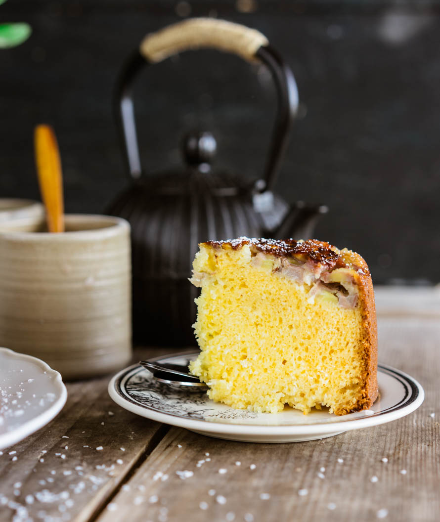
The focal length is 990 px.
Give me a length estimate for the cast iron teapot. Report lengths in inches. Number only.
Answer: 8.5
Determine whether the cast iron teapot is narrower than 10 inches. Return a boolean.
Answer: True
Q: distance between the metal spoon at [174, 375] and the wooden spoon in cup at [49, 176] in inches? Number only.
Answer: 7.1
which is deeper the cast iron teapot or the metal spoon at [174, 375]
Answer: cast iron teapot
